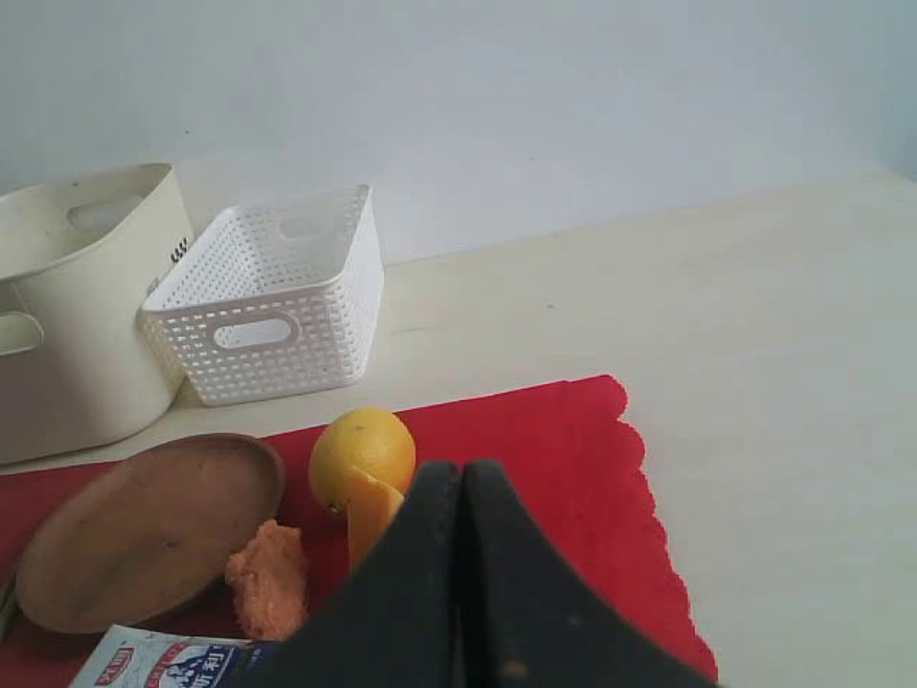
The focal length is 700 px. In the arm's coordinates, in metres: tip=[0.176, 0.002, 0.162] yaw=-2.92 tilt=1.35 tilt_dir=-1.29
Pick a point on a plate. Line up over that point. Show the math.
Plate: pixel (145, 529)
Going straight down, the gripper lands: below the image
Error right in the image ≈ -0.223 m
Error up in the image ≈ 0.195 m
Image right, in the arm's axes = (cos(yaw), sin(yaw)) = (cos(-2.92), sin(-2.92)) = (-0.976, -0.220)
Image up, in the arm's axes = (-sin(yaw), cos(yaw)) = (0.220, -0.976)
Move = error right × image right + error up × image up = -0.223 × (-0.976, -0.220) + 0.195 × (0.220, -0.976) = (0.261, -0.141) m
Target = tip + move = (0.176, 0.002) + (0.261, -0.141) = (0.437, -0.139) m
Distance to move = √(0.261² + (-0.141)²) = 0.297 m
Already lined up (within 0.02 m)? 0.297 ≥ 0.02, so no
